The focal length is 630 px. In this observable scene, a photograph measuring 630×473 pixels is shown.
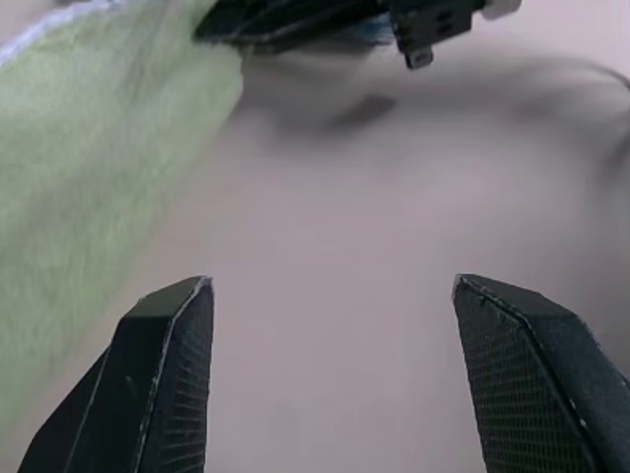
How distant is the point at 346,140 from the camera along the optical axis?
0.804ft

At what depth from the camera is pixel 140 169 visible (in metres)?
0.204

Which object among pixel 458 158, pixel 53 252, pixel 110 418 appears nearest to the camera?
pixel 110 418

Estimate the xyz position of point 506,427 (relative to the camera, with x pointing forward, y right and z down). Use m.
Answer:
(0.085, 0.026, 0.026)

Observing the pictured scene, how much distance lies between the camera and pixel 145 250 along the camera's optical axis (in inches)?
7.38

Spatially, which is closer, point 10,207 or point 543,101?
point 10,207

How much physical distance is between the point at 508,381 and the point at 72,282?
126mm

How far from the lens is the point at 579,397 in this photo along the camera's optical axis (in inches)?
2.66

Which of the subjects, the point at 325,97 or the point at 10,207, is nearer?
the point at 10,207

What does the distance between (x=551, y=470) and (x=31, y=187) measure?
169mm

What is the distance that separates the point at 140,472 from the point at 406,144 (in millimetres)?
205

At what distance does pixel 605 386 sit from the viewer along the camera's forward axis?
69 millimetres

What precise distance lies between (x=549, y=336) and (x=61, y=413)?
0.057 m

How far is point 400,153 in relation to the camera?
0.799 feet

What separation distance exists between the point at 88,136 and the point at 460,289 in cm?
15.3

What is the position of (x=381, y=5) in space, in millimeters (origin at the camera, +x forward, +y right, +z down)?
(242, 25, -88)

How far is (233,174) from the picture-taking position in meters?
0.221

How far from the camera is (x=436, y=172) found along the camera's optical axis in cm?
23.8

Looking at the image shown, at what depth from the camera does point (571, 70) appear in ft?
1.004

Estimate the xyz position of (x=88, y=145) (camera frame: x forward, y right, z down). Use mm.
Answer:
(207, -76, -31)

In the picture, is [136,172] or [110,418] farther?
[136,172]

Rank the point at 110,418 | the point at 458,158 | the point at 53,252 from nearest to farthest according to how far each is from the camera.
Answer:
the point at 110,418 → the point at 53,252 → the point at 458,158

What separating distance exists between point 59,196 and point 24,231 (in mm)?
17
